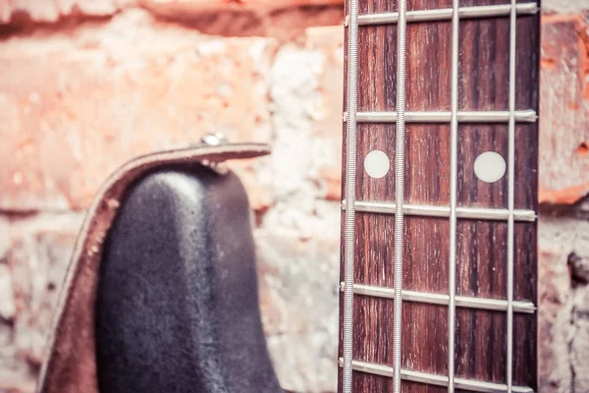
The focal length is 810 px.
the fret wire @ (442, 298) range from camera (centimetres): 25
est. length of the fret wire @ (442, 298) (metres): 0.06
